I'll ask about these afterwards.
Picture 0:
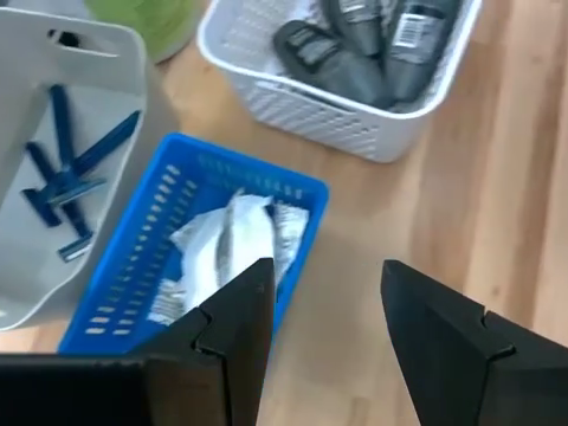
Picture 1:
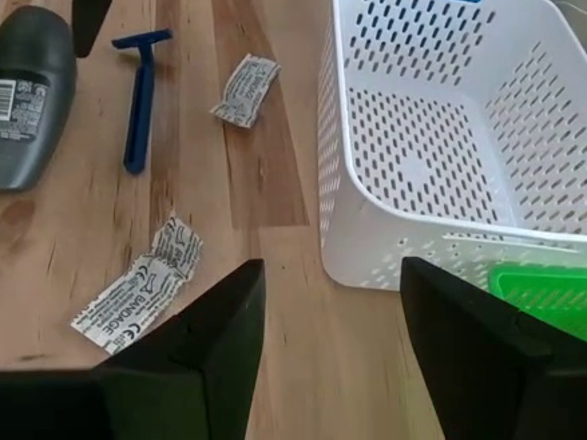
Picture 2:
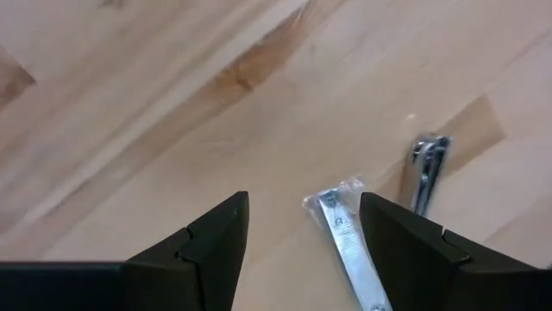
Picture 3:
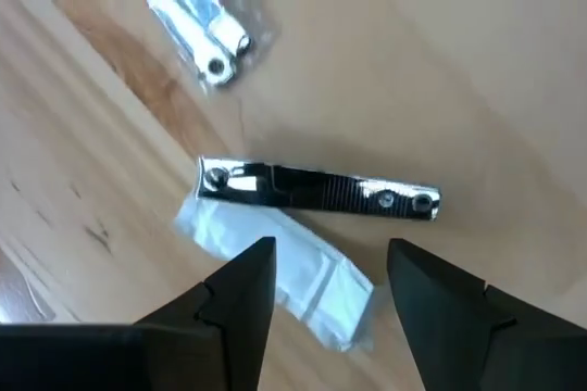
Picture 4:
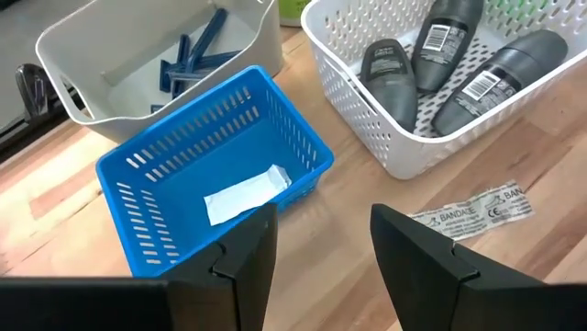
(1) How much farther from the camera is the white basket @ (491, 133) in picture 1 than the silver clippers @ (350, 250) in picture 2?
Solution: 0.162 meters
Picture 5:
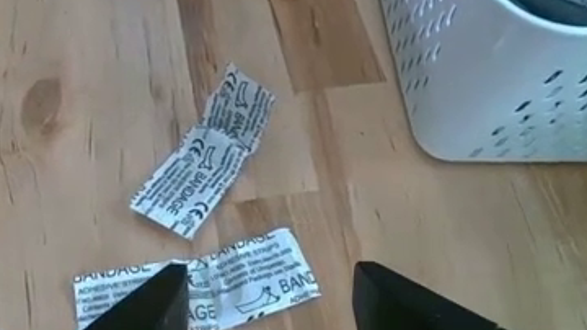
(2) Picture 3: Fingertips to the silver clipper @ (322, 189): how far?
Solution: about 0.024 meters
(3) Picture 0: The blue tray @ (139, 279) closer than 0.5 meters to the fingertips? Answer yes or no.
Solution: yes
